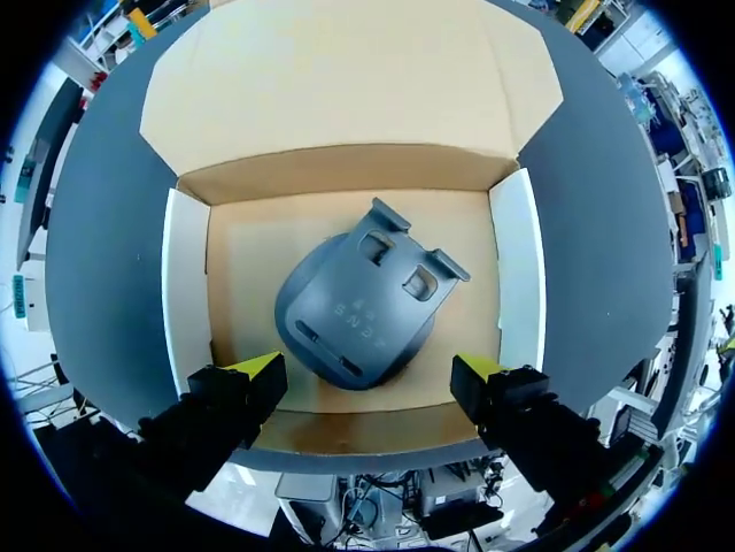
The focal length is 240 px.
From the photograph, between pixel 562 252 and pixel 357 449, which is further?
pixel 562 252

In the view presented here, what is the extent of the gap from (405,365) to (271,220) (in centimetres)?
11.4

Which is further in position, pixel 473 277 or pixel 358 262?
pixel 473 277

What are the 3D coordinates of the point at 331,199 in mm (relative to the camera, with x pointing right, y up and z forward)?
(-22, 40, 134)

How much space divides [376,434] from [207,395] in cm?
8.8

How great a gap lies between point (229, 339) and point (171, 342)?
39 millimetres

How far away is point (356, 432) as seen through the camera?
0.361ft

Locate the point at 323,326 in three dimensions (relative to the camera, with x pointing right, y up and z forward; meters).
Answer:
(-0.022, -0.027, 0.112)

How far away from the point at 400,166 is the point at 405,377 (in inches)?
4.59

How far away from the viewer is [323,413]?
0.128m

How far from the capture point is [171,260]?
10.0 cm

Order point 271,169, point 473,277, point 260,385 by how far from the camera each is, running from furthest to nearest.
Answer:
point 473,277, point 271,169, point 260,385

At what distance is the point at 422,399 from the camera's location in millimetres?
129

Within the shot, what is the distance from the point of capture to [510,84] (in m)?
0.084

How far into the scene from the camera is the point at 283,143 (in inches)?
3.71

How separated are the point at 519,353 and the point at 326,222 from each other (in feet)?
0.432

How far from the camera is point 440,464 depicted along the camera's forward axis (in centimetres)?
13.0

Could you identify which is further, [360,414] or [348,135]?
[360,414]

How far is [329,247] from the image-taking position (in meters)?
0.125

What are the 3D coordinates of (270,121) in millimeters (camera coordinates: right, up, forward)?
(-45, 67, 89)

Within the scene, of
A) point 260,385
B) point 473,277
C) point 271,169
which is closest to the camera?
point 260,385

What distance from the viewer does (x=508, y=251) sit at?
12.2 cm

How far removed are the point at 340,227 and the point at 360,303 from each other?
46 mm
